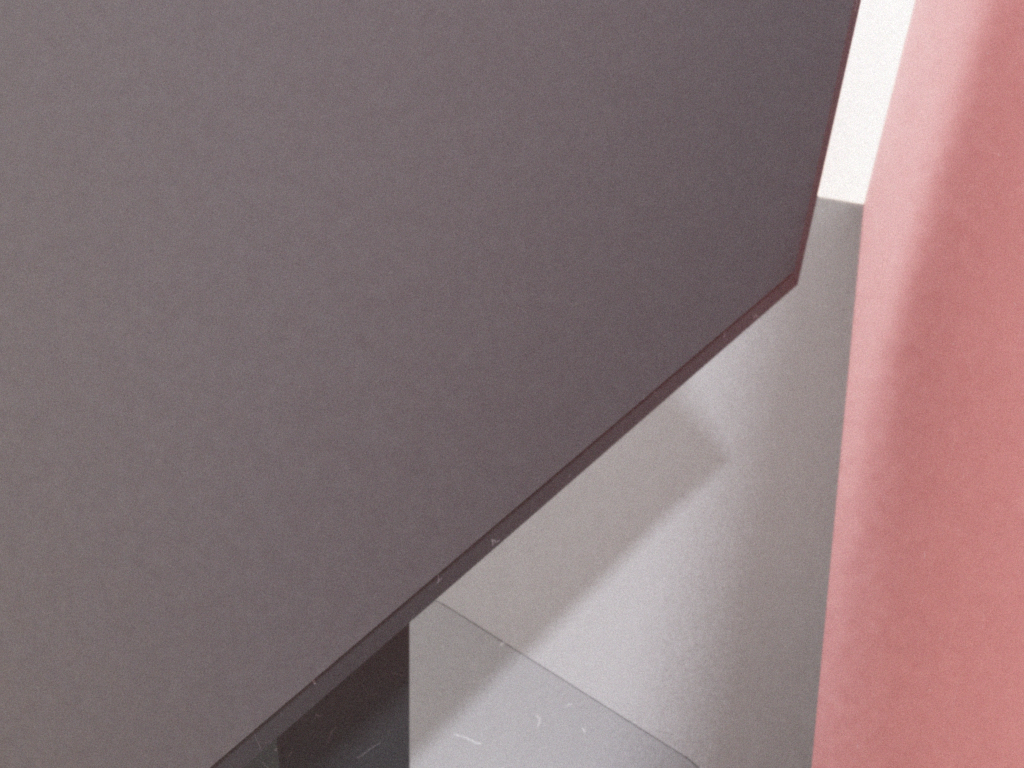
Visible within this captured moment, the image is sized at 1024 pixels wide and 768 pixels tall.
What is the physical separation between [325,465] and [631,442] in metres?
0.346

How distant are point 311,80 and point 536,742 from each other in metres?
0.297

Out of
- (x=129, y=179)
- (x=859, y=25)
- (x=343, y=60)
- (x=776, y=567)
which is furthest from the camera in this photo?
(x=859, y=25)

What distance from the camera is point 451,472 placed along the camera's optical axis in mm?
329

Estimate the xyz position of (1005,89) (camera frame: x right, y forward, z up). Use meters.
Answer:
(0.138, 0.335, 0.082)

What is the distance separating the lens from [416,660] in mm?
476

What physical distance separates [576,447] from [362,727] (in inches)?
4.33

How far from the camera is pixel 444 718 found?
1.492 ft

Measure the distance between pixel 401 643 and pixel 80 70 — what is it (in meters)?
0.226

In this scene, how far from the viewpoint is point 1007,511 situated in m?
0.230

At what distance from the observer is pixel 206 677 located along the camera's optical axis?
27.5 centimetres

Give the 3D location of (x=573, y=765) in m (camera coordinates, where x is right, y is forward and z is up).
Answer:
(0.023, 0.441, -0.140)

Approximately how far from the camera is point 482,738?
0.448m

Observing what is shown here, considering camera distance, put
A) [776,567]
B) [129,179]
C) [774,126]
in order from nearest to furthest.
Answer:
1. [129,179]
2. [774,126]
3. [776,567]

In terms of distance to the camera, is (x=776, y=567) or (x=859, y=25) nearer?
(x=776, y=567)

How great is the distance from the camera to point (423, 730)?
1.476 ft

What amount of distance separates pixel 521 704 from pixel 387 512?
18.0 cm

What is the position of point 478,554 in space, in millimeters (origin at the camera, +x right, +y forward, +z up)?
(-10, 364, -52)

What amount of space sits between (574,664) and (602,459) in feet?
0.432

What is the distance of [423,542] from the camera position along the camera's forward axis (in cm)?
33.2

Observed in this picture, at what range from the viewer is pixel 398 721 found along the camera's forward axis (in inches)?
15.29

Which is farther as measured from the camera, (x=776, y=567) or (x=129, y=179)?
(x=776, y=567)
